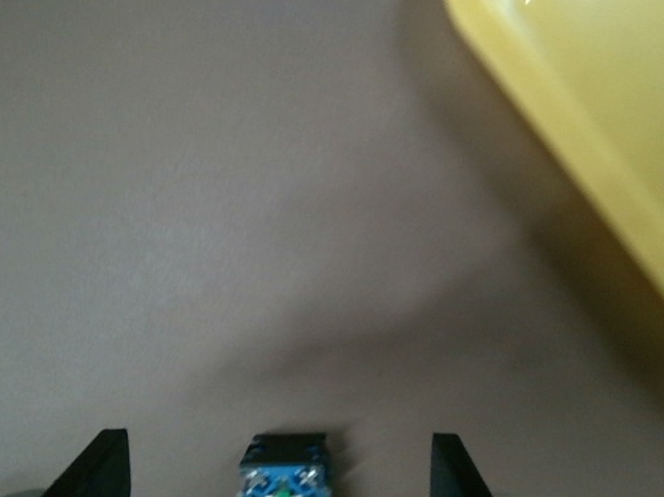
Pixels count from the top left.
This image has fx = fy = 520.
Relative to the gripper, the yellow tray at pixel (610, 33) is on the right.
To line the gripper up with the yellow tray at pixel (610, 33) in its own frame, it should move 12.4 centimetres right and 14.1 centimetres up.
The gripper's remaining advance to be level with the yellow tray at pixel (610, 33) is 4.9 centimetres.
